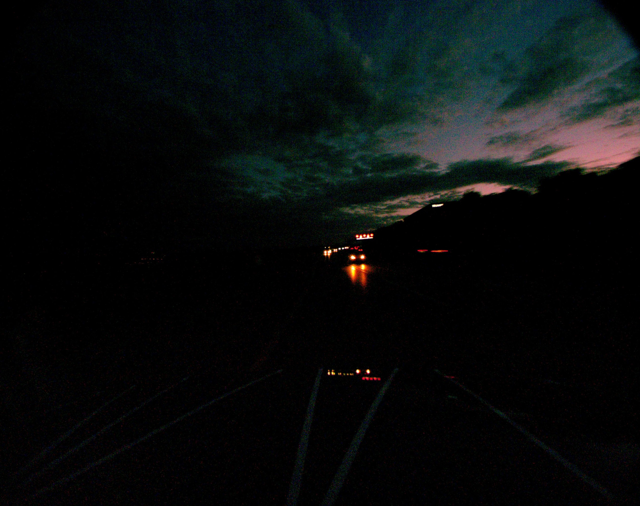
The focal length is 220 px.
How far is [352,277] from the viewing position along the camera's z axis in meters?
14.6

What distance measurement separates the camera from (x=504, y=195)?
157 feet

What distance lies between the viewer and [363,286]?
10595mm

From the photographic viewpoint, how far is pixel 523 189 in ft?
149

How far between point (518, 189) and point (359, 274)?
51.5 m

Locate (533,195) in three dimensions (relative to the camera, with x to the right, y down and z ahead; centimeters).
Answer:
(4194, -1185, 4444)

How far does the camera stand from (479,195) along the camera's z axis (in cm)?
5637

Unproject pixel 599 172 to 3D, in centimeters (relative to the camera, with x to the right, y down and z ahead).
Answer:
(3932, -1174, 3177)

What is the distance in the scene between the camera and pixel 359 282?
12.1 meters

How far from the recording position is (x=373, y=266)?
2315cm

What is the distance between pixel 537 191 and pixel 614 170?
865 centimetres

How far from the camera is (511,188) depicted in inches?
1863

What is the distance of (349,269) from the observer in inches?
793

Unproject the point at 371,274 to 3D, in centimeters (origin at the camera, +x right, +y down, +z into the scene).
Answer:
(353, 131, 1561)

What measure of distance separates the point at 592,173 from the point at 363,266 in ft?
124
